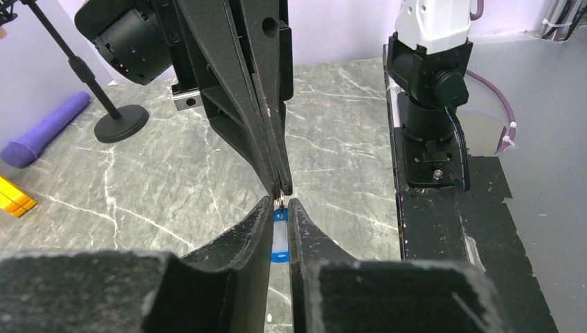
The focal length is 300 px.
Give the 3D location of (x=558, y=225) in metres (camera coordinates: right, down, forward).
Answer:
(0.279, 0.059, 0.310)

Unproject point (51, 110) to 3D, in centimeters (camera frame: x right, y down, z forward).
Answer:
(-53.6, -12.8, 65.7)

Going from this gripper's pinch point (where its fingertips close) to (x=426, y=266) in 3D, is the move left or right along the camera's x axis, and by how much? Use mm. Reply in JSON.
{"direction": "right", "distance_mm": 21}

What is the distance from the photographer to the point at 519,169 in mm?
363

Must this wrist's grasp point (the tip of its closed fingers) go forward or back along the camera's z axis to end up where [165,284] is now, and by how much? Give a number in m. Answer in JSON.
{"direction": "back", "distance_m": 0.117}

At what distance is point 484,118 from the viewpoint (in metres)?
0.434

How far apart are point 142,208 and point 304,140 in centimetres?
27.0

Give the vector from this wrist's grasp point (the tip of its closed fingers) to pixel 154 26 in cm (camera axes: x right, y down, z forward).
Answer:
(-9.6, -12.2, 6.9)

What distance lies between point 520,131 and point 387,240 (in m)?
0.251

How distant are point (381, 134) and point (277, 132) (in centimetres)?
34.6

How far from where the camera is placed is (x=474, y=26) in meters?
0.577

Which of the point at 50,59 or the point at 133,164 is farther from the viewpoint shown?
the point at 50,59

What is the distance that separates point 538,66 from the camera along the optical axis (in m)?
0.494

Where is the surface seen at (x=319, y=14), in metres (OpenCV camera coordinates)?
(0.055, -0.312, 0.607)

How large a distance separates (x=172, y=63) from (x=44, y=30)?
0.697 metres

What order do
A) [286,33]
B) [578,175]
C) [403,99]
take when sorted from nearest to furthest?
1. [286,33]
2. [578,175]
3. [403,99]

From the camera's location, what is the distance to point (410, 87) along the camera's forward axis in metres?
0.342

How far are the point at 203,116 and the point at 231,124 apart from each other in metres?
0.432

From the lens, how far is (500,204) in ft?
1.103

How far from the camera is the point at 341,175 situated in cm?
41.6

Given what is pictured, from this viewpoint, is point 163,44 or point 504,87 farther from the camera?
point 504,87

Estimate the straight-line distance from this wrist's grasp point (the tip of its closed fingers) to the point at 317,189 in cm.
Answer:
26.3

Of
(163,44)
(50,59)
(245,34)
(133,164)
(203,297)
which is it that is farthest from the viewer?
(50,59)

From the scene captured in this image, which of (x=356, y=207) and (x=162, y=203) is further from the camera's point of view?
(x=162, y=203)

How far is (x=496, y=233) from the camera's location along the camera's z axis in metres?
0.315

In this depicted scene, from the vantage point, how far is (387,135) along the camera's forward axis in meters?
0.453

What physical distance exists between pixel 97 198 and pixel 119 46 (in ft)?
1.149
